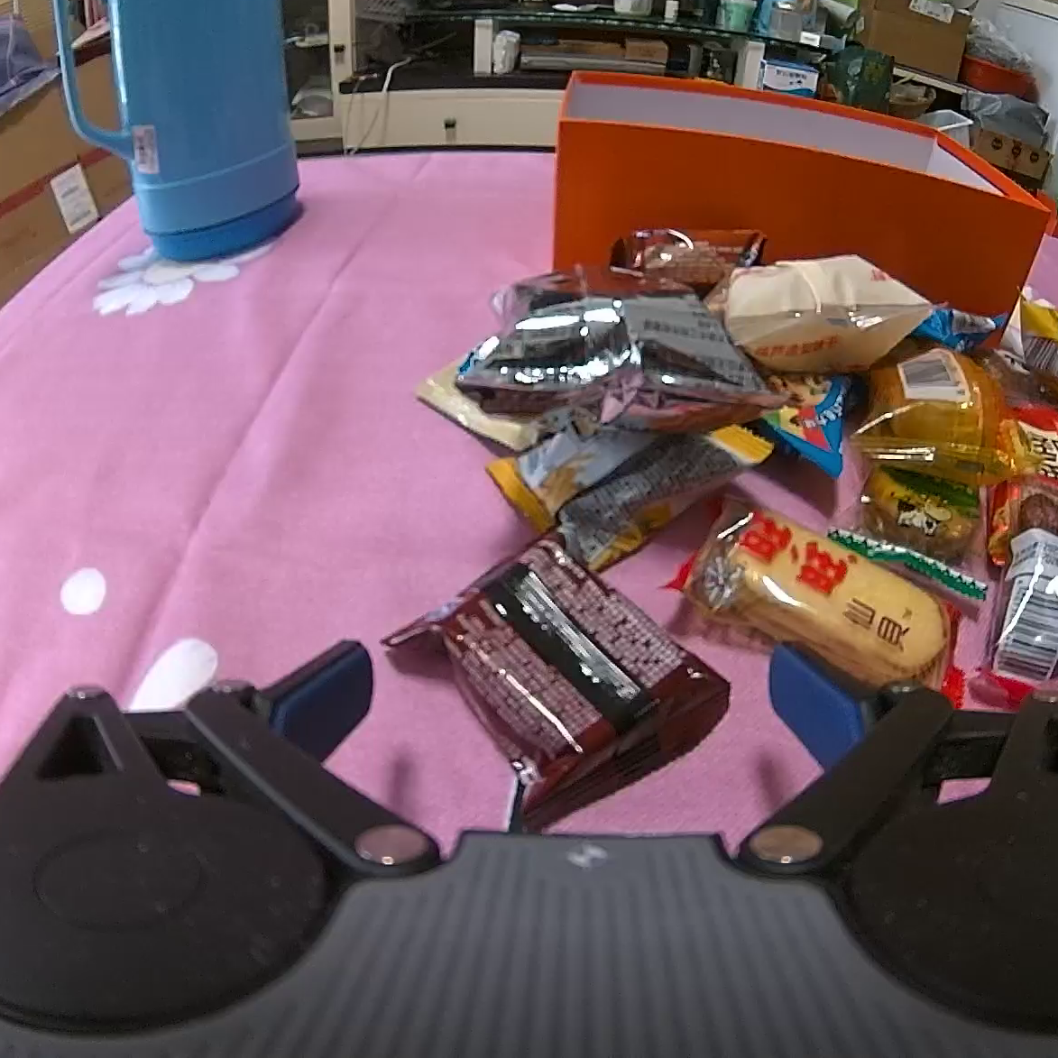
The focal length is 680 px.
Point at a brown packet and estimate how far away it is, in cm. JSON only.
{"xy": [564, 671], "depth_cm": 17.4}
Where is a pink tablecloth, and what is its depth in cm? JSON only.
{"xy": [167, 427], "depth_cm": 28.1}
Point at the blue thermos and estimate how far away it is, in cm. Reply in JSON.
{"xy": [194, 67], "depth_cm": 32.5}
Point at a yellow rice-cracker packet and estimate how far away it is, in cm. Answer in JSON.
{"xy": [825, 599], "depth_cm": 20.1}
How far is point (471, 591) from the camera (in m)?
0.192
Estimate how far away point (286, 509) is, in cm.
24.7
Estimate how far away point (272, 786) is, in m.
0.067
